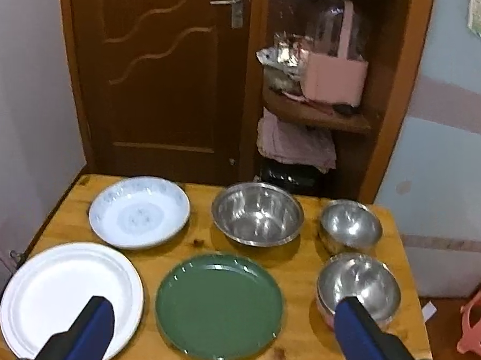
Q1. Quick check: width of the metal bowl at column 254, row 213 (meters)? Leave out the unit.
A1. 0.15

Q2. Check which of the metal bowl at column 254, row 213 and the steel bowl at column 358, row 276 is farther from the camera.
A2. metal bowl

